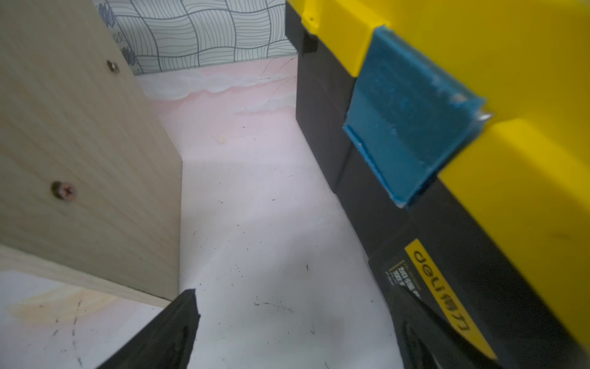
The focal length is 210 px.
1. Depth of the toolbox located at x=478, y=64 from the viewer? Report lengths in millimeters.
Roughly 69 mm from the viewpoint.
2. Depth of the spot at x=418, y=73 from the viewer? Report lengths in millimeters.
Roughly 84 mm from the viewpoint.
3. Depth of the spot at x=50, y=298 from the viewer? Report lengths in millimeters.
Roughly 167 mm from the viewpoint.
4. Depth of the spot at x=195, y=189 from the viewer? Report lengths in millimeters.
Roughly 230 mm from the viewpoint.
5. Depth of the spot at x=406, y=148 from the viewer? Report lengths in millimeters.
Roughly 96 mm from the viewpoint.
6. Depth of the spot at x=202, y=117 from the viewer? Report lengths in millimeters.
Roughly 298 mm from the viewpoint.
